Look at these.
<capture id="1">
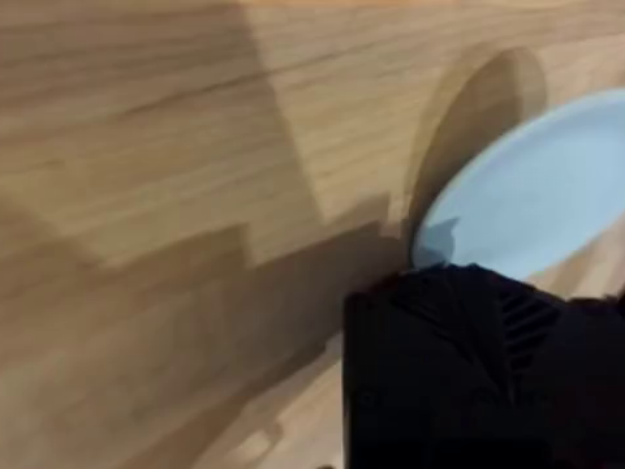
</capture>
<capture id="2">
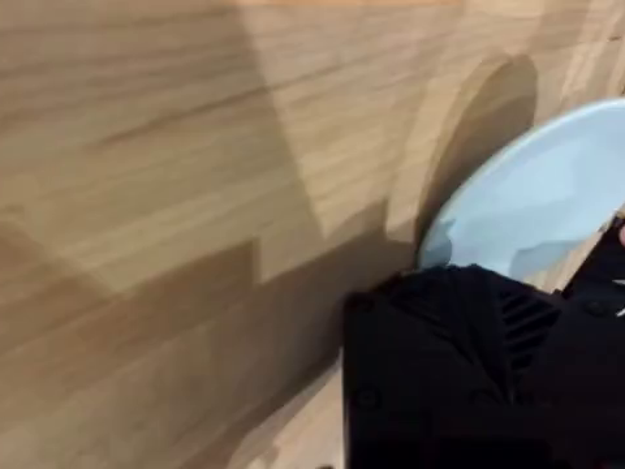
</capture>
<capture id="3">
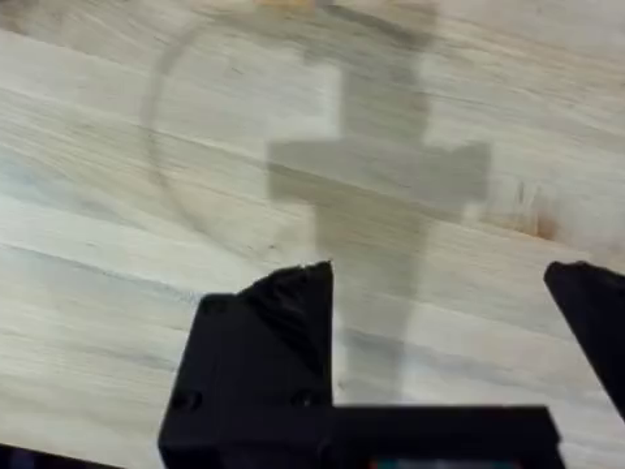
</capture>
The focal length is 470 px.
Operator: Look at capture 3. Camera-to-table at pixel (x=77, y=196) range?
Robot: The z-distance from the camera to the table at pixel (x=77, y=196) is 0.434m.
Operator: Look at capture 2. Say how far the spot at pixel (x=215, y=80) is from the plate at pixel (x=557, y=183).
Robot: The 3D distance between the spot at pixel (x=215, y=80) and the plate at pixel (x=557, y=183) comes to 0.163m.
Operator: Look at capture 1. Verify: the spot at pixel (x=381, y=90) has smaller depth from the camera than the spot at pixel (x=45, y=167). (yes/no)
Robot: no
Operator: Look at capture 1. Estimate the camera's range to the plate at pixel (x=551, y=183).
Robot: The scene depth at the plate at pixel (x=551, y=183) is 0.192m.
